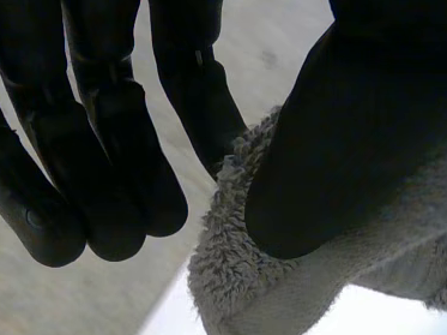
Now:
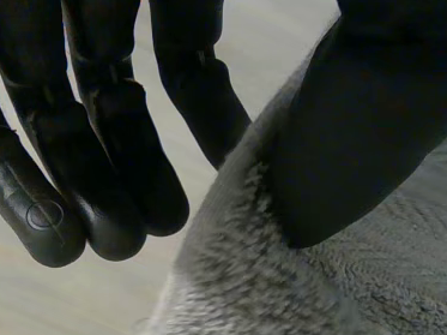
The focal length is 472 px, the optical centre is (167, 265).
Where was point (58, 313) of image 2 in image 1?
out of view
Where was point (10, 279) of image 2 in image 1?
out of view
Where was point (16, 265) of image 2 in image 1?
out of view
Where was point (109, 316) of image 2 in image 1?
out of view
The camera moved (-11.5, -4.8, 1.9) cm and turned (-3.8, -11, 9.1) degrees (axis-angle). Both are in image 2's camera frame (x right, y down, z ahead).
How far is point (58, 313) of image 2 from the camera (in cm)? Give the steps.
In image 1: out of view, so can't triangulate
Depth by eye ≈ 51.4 cm
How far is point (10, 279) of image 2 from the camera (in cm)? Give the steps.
In image 1: out of view, so can't triangulate
Depth by eye ≈ 50.2 cm
